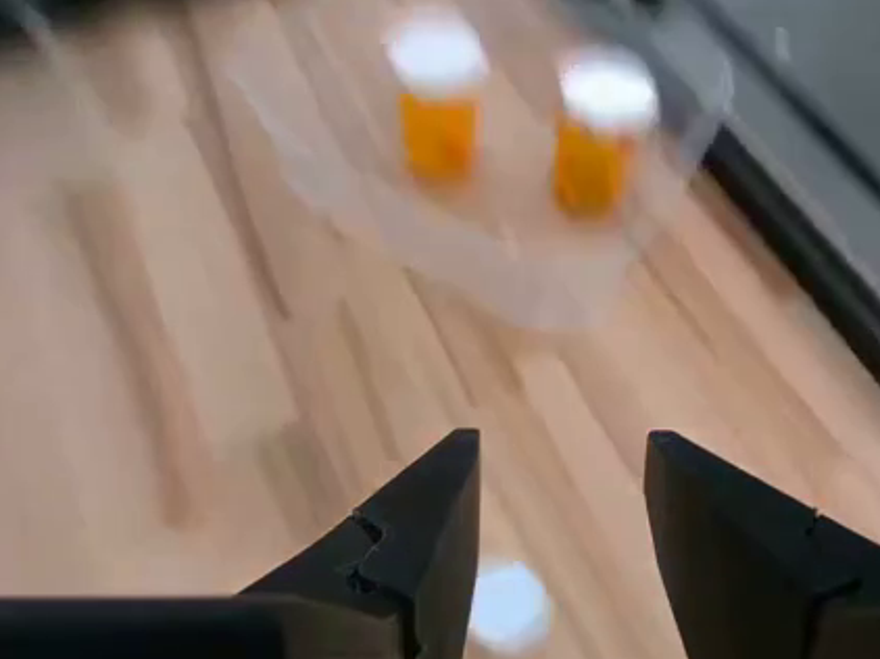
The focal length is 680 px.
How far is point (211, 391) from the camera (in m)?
0.303
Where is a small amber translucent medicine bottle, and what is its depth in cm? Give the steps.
Location: (436, 55)
Edge pixels: (400, 101), (478, 87)
Size in pixels = sqrt((478 - 400)^2 + (101 - 87)^2) = 79 px
Real size ≈ 3.8 cm
Distance from the camera = focal length * real size / size in pixels = 680 * 3.8 / 79 = 32.7 cm
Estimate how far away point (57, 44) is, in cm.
40.4
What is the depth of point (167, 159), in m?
0.366
